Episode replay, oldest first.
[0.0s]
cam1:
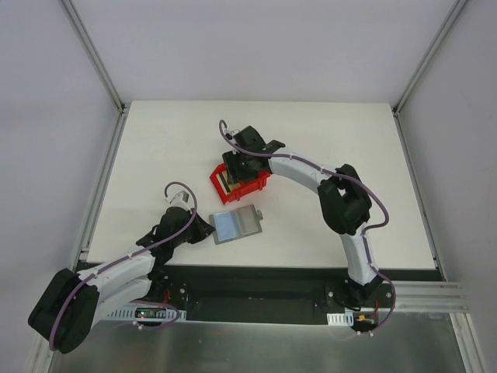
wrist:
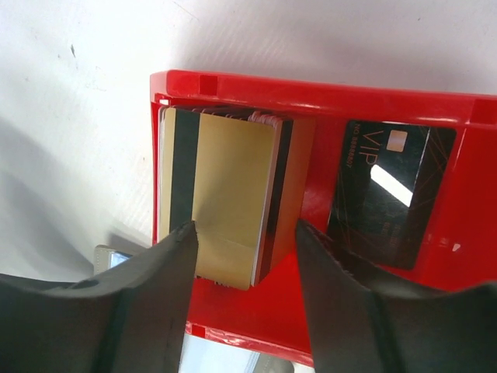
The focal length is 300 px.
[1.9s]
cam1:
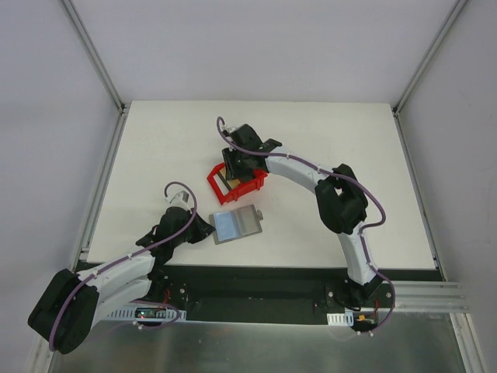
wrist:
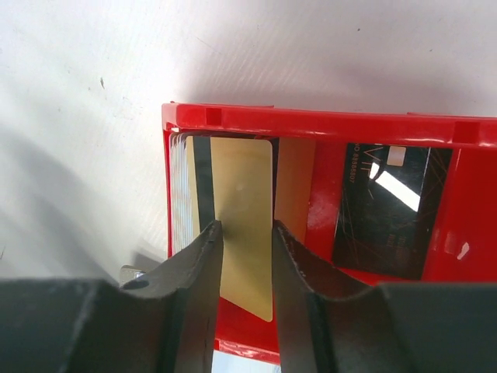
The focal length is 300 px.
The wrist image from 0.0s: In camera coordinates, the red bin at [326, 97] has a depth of 103 mm.
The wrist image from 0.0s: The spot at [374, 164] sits 164 mm from the camera.
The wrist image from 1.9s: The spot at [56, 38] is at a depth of 229 mm.
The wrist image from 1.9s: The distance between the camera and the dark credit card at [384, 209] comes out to 174 mm.
